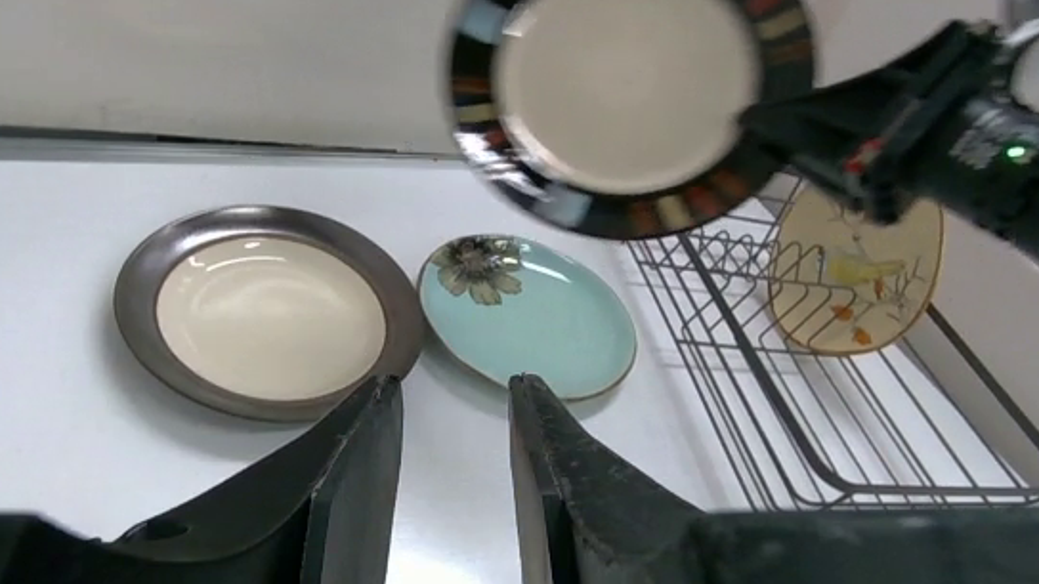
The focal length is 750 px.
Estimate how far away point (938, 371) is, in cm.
83.4
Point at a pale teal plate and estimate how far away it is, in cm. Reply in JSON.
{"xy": [510, 304], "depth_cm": 67.0}
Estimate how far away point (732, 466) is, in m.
0.616
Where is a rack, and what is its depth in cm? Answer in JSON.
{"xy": [881, 432], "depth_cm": 72.0}
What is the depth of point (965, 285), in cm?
81.4
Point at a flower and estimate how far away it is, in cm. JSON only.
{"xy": [472, 264], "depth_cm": 68.4}
